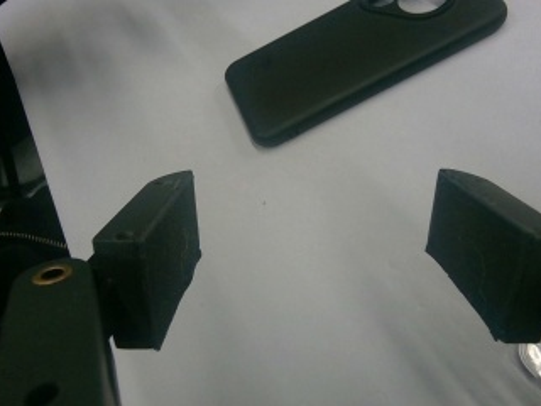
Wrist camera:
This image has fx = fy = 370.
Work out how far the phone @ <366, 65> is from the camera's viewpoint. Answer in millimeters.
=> 210 mm, roughly.
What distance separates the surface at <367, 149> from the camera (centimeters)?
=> About 19.6 cm from the camera.
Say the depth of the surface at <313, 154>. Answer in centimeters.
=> About 20.6 cm from the camera.
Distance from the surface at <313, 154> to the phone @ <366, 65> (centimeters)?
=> My estimate is 6.1 cm.
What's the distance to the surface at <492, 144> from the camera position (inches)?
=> Its depth is about 6.9 in.
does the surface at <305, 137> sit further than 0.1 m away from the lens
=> yes
